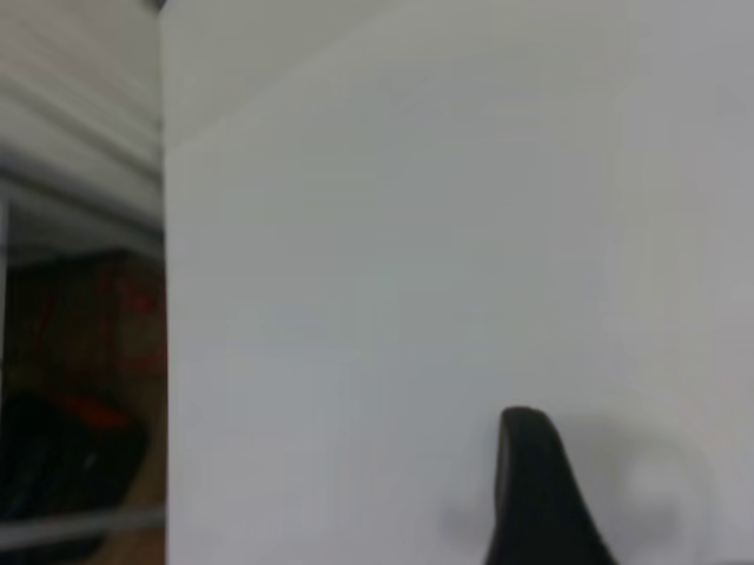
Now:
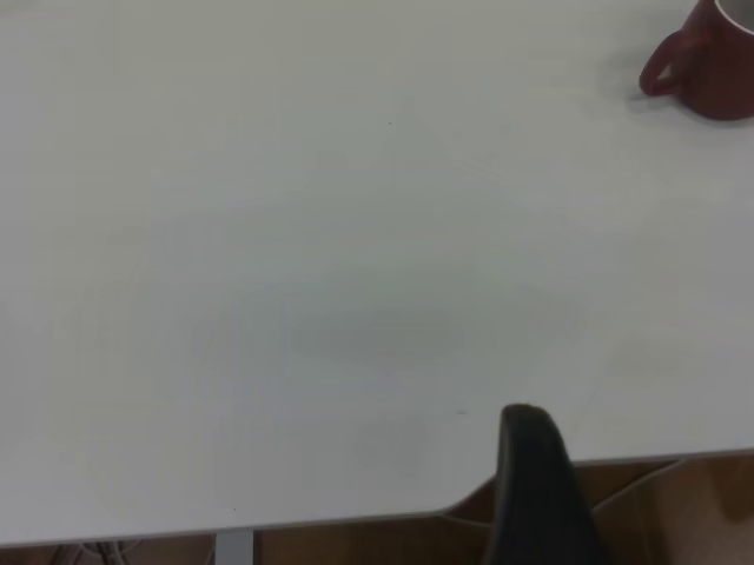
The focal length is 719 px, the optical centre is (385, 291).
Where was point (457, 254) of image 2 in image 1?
[658, 356]
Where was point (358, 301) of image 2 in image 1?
[563, 410]
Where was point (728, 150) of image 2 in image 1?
out of view
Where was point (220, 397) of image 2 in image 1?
[452, 503]
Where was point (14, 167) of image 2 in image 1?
[254, 292]
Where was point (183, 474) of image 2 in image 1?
out of view
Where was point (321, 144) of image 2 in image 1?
[510, 242]
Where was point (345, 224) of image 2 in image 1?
[543, 328]
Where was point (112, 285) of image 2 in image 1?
[350, 400]
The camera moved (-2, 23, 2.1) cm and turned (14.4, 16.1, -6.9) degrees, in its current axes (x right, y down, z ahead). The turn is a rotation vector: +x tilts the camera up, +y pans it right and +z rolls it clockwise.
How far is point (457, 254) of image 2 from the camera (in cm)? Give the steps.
Match in image 1: (658, 356)
Lens distortion: small
Corrected for the turn = (658, 356) rotated by (-14.4, -16.1, 6.9) degrees = (432, 558)
Disparity in y = 558 - 254 = 304 px
Pixels from centre = 558 - 291 = 267 px
Depth = (focal length × move down - pixels from centre × move ahead) / disparity = (719 × 23 - 267 × 2.1) / 304 = (16537 - 560.7) / 304 = 15976.3 / 304 = 52.6 cm
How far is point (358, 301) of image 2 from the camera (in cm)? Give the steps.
Match in image 1: (563, 410)
Lens distortion: small
Corrected for the turn = (563, 410) rotated by (-14.4, -16.1, 6.9) degrees = (335, 612)
Disparity in y = 612 - 301 = 311 px
Pixels from centre = 612 - 291 = 321 px
Depth = (focal length × move down - pixels from centre × move ahead) / disparity = (719 × 23 - 321 × 2.1) / 311 = (16537 - 674.1) / 311 = 15862.9 / 311 = 51.0 cm
